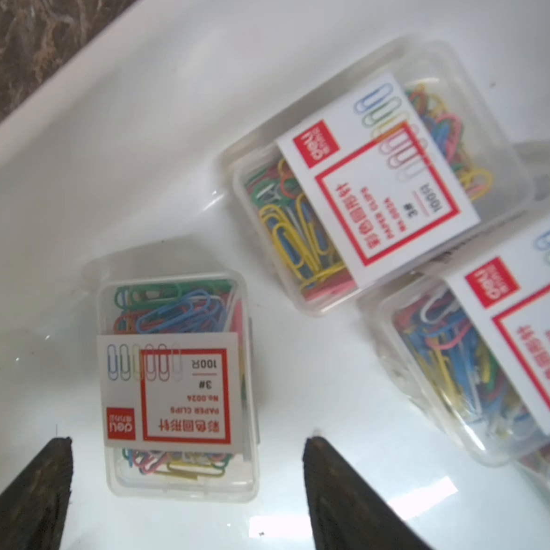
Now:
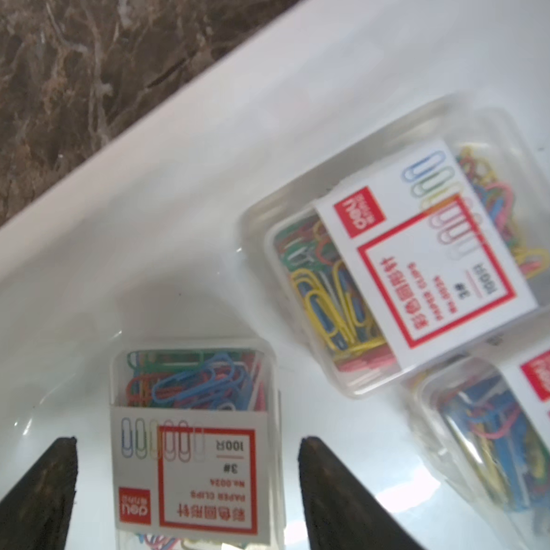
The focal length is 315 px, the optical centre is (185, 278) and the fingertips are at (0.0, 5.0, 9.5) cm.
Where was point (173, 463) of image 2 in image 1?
[154, 382]
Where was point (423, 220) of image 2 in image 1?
[374, 148]
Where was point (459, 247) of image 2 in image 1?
[407, 170]
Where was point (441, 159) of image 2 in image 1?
[389, 90]
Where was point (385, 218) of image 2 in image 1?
[339, 147]
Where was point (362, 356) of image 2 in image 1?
[326, 282]
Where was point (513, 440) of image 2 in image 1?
[466, 353]
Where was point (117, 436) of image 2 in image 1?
[104, 361]
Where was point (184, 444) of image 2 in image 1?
[163, 365]
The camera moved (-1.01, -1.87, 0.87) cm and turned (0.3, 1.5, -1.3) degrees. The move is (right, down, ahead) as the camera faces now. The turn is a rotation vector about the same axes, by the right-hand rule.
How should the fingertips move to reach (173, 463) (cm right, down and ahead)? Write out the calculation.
Match in image 1: (154, 382)
Lens distortion: small
Corrected for the turn = (154, 382) rotated by (-0.3, -1.5, 1.3) degrees = (143, 383)
Disparity in y = 383 − 463 = -80 px
Pixels from centre = 383 − 278 = 105 px
Depth = (focal length × move down − pixels from centre × move ahead) ÷ disparity = (315 × (-1.87) − 105 × 0.87) ÷ (-80) = (-589.05 − 91.35) ÷ (-80) = -680.4 ÷ (-80) = 8.5 cm
Right of the camera ≈ -0.3 cm
Down from the camera ≈ 4.7 cm
Offset = (right, down, depth) − fingertips = (-0.3, 4.7, 8.5) − (0.0, 5.0, 9.5) = (-0.3, -0.3, -1.0) cm
Between the fingers? yes
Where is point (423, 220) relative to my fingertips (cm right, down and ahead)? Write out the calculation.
Match in image 1: (374, 148)
Lens distortion: small
Corrected for the turn = (374, 148) rotated by (-0.3, -1.5, 1.3) degrees = (365, 156)
Disparity in y = 156 − 220 = -64 px
Pixels from centre = 156 − 278 = -122 px
Depth = (focal length × move down − pixels from centre × move ahead) ÷ disparity = (315 × (-1.87) − (-122) × 0.87) ÷ (-64) = (-589.05 − (-106.14)) ÷ (-64) = -482.91 ÷ (-64) = 7.5 cm
Right of the camera = (x − centre x) × depth ÷ focal length = (423 − 185) × 7.5 ÷ 315 = 5.7 cm
Down from the camera = (y − centre y) × depth ÷ focal length = (220 − 278) × 7.5 ÷ 315 = -1.4 cm
Offset = (right, down, depth) − fingertips = (5.7, -1.4, 7.5) − (0.0, 5.0, 9.5) = (5.7, -6.4, -2.0) cm
Between the fingers? no
